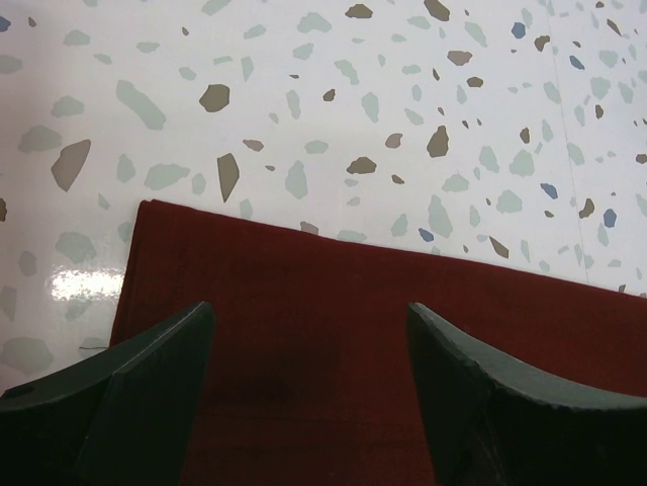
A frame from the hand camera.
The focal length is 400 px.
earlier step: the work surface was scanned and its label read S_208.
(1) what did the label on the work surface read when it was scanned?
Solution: it read S_208
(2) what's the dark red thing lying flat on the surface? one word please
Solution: cloth
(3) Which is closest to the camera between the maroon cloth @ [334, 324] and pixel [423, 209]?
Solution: maroon cloth @ [334, 324]
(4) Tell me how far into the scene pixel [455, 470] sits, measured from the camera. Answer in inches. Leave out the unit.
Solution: 3.7
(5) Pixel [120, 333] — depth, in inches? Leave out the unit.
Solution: 7.1
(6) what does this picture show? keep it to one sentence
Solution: a dark red piece of fabric lies on a white speckled surface, with two dark gripper fingers reaching in from the bottom.
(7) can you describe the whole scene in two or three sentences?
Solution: a camera looks down at a glossy white surface with a terrazzo pattern of grey-green, brown and blue chips. a dark red cloth covers much of the lower part, and two dark gripper fingers are over it. a bright reflection shows on the surface to the left of the cloth.
